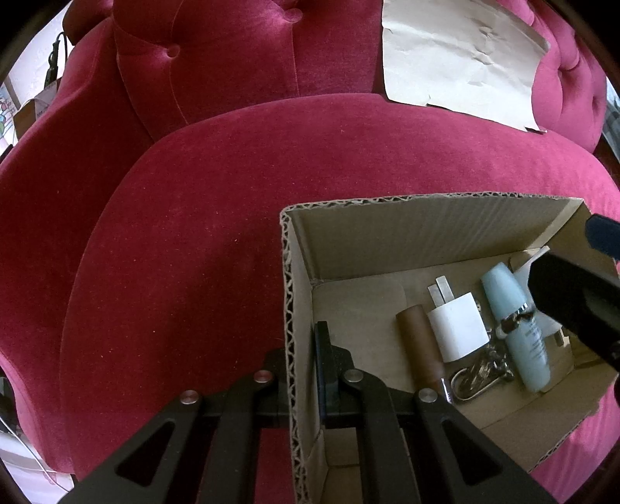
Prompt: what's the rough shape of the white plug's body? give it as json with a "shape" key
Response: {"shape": "boxy with rounded corners"}

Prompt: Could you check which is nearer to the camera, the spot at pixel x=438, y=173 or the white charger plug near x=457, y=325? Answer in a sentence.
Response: It looks like the white charger plug near x=457, y=325 is nearer.

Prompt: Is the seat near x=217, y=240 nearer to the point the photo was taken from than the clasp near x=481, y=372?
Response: No.

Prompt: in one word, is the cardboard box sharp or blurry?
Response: sharp

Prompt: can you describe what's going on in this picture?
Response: a cardboard box with a few small items in it, including a white plug, a brown tube and a light blue tube, sits on a deep pink-red tufted seat. black gripper parts reach in from the bottom and right, with one finger over the box's left wall. a creased sheet of pale paper rests against the backrest.

